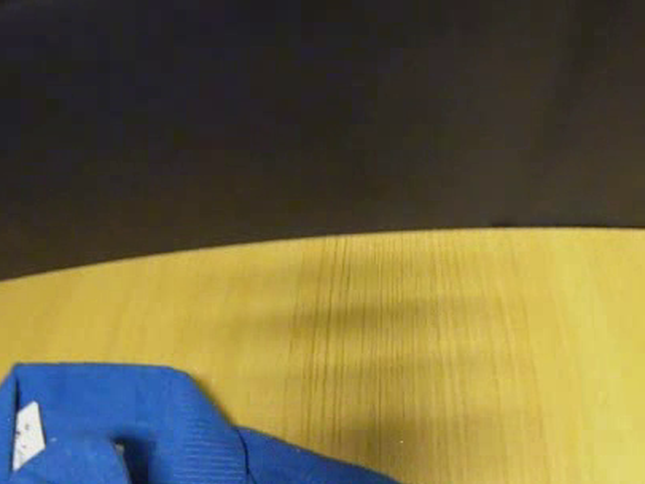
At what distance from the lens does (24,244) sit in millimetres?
337

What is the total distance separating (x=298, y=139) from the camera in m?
0.258

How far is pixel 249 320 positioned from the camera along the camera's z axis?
0.989ft

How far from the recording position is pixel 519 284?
282 millimetres

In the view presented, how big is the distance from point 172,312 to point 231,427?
11.4cm

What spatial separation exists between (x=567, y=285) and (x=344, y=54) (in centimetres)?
19.0

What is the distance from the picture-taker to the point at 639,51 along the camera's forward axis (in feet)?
0.600

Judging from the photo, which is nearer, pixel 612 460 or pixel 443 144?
pixel 612 460

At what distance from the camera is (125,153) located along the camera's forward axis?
265 mm

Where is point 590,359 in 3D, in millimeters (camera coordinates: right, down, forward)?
(140, 63, 234)

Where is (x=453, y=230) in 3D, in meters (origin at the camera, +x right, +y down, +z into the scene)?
(0.082, -0.011, 0.319)

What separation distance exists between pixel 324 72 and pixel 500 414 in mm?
199

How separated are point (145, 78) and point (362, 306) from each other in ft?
0.605

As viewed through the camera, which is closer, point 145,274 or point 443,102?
point 443,102

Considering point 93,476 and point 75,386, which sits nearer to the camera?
point 93,476

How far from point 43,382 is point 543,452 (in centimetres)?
29.4

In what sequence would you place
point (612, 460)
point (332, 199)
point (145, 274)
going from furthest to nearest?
point (145, 274) > point (332, 199) > point (612, 460)

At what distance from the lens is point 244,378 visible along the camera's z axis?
269 millimetres

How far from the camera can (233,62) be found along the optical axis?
0.216 m

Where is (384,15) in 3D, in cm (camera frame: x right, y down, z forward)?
(2.1, -10.9, 19.2)

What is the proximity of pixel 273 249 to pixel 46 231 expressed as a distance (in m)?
0.162

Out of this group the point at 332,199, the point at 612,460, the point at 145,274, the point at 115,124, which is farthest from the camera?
the point at 145,274

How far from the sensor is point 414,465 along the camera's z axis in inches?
8.22
